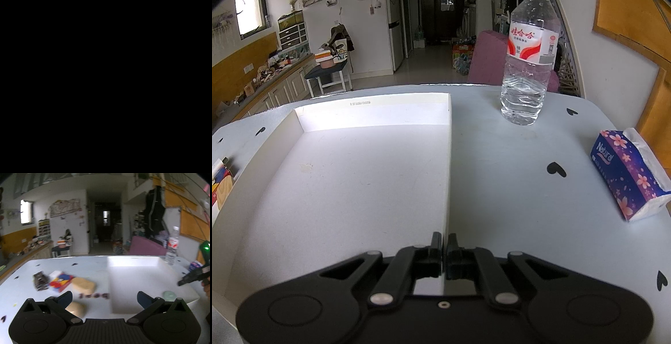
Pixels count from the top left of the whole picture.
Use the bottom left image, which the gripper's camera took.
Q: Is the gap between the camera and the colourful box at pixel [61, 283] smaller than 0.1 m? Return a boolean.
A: false
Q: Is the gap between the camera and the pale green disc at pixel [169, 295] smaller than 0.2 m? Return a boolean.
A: false
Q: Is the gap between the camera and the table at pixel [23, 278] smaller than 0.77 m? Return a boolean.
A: true
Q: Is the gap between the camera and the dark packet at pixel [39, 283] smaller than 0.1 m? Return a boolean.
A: false
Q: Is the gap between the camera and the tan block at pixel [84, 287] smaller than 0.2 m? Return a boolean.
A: false
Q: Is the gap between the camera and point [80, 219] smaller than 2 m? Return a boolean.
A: false
